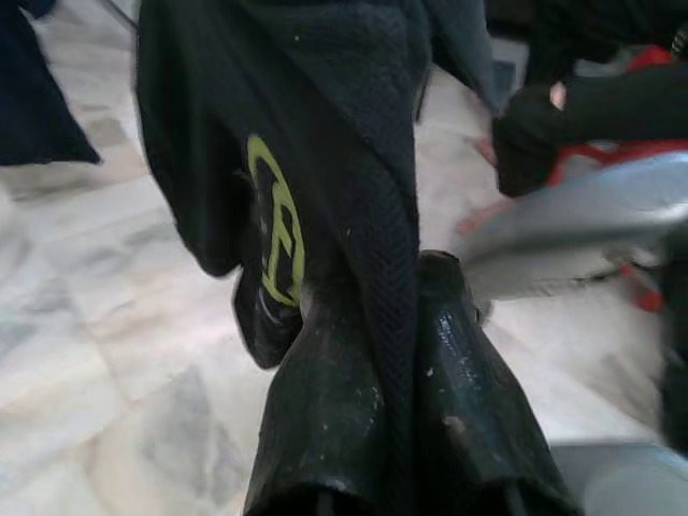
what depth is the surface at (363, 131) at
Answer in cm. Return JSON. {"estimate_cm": 6.0}
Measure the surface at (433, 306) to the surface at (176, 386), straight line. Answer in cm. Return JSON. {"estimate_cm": 88.3}
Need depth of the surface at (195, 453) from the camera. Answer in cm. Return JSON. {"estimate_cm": 79.2}
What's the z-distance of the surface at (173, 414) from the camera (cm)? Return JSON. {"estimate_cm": 82.1}
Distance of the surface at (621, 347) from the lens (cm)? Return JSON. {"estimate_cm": 97.9}
